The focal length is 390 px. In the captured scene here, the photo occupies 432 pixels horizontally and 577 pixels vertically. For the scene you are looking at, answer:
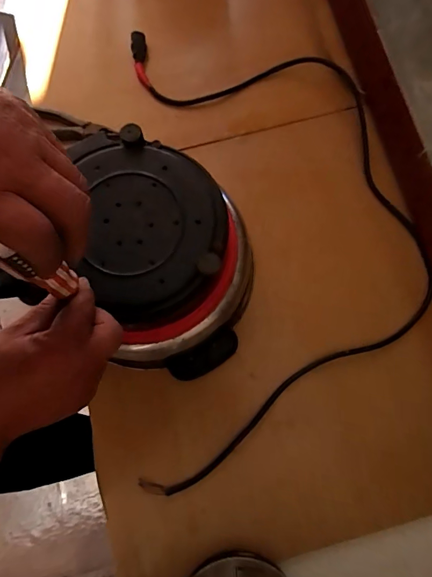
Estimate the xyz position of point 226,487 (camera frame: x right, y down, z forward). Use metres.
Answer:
(0.014, 0.264, 0.510)

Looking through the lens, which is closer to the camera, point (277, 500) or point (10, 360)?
point (10, 360)

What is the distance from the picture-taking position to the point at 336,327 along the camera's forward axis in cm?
54.4

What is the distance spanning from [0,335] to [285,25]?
66.0cm

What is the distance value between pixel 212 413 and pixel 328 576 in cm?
24.5

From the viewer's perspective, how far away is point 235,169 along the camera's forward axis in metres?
0.627

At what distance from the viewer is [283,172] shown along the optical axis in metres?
0.619

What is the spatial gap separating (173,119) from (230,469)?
543 millimetres

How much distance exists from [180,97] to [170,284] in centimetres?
38.6

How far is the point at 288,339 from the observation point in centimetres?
54.6

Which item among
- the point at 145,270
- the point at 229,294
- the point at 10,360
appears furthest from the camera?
the point at 229,294

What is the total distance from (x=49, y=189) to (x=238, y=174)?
44.7 cm

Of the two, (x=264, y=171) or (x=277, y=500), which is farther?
(x=264, y=171)

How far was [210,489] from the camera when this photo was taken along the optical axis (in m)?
0.509

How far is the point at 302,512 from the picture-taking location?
1.612 feet

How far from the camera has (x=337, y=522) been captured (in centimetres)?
48.1

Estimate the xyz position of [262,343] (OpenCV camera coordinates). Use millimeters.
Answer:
(65, 78, 544)

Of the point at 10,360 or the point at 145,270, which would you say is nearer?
the point at 10,360

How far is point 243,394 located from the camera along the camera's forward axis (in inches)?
20.64

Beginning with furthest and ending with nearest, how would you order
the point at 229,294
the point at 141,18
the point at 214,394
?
the point at 141,18 → the point at 214,394 → the point at 229,294

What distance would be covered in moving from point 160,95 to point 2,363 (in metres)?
0.525

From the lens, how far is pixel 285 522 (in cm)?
48.9

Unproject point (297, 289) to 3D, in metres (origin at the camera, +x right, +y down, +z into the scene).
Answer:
(0.121, 0.001, 0.575)
